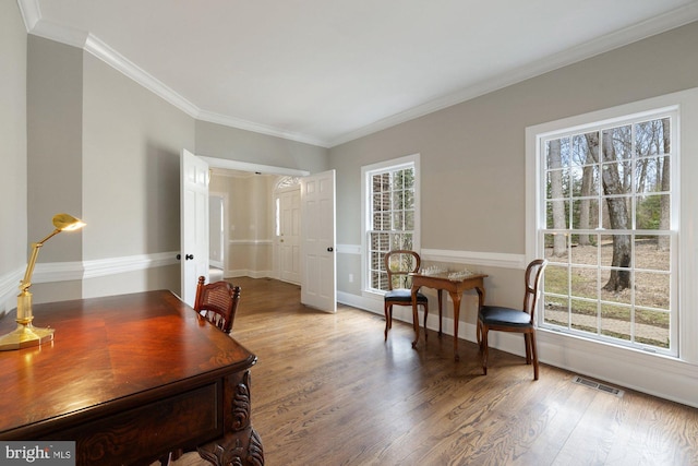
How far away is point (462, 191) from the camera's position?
335 centimetres

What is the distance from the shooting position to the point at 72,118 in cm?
237

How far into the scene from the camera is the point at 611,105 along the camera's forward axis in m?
2.40

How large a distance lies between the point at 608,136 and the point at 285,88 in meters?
3.00

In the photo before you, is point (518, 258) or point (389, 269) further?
point (389, 269)

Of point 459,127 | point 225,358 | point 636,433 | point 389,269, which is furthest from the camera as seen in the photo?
point 389,269

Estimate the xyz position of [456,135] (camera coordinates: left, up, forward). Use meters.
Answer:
(-1.20, 1.08, 3.40)

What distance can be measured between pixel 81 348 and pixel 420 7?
8.44ft

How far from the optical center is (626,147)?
243 cm

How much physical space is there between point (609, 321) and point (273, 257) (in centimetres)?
629

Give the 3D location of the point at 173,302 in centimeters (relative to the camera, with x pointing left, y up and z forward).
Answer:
(92, -37, 161)

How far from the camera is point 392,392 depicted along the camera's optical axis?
7.38 feet

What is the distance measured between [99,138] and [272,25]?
1.72 metres

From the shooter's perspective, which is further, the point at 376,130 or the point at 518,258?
the point at 376,130

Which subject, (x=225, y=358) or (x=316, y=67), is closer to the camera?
(x=225, y=358)

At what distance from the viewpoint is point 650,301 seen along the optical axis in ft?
7.67

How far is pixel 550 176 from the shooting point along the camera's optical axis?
283 centimetres

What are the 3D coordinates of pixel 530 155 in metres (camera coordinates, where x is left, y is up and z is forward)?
(-1.68, 0.72, 2.83)

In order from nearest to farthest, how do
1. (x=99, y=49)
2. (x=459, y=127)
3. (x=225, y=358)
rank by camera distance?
1. (x=225, y=358)
2. (x=99, y=49)
3. (x=459, y=127)

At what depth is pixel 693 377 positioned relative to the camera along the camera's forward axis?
207 centimetres

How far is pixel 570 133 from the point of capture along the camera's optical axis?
2.68 metres

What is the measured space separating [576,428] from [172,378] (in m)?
2.27

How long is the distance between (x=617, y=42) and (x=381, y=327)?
3.39 meters
